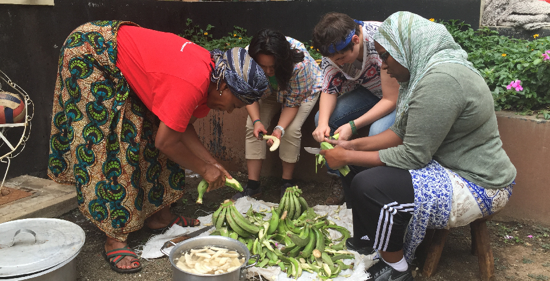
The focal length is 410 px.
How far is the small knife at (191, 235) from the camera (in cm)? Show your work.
Edge pixels: (171, 241), (213, 226)
Physical size across the line of sight ~ 35.4 cm
Size in the image = sqrt((213 - 171)**2 + (241 - 226)**2) = 45 px
Depth = focal length * physical size / size in the image = 410 * 35.4 / 45 = 322.5 cm
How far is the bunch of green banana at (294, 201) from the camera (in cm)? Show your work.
Edge pixels: (293, 186), (293, 219)
Physical size across the line of sight ~ 27.7 cm
Size in the image = 219 - 186 = 33 px
Depth = focal length * physical size / size in the image = 410 * 27.7 / 33 = 344.2 cm
